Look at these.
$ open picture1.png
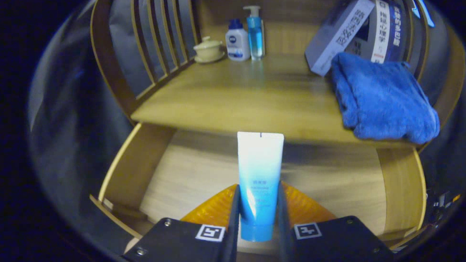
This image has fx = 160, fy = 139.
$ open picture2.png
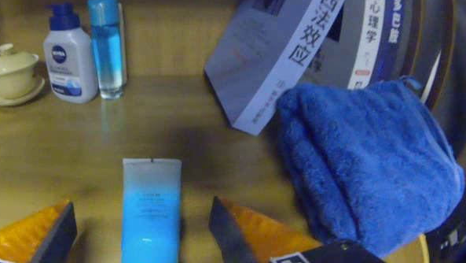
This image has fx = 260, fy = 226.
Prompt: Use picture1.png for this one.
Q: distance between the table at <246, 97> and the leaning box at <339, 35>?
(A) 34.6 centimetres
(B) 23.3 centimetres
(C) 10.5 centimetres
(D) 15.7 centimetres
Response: B

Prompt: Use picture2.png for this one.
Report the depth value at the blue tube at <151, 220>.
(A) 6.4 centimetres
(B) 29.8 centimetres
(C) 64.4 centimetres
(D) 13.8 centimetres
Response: D

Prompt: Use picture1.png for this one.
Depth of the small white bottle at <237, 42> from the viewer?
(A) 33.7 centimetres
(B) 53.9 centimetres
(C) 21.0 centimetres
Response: A

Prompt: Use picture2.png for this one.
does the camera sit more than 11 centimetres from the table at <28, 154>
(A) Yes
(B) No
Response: A

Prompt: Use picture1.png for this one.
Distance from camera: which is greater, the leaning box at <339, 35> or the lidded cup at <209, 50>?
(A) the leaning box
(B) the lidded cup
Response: B

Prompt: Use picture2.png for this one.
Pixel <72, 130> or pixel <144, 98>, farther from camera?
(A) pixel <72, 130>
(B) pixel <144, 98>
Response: B

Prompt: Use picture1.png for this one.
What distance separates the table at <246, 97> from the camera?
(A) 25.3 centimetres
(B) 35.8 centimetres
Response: A

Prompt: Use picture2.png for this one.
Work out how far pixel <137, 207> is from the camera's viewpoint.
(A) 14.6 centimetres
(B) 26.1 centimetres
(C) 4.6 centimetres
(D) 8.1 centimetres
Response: A

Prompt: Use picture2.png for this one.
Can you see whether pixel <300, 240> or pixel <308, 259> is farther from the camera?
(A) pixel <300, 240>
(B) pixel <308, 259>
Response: A

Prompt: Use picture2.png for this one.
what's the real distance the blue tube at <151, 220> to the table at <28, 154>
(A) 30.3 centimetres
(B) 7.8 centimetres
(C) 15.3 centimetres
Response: C

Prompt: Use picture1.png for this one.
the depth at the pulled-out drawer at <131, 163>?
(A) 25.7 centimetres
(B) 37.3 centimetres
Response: A

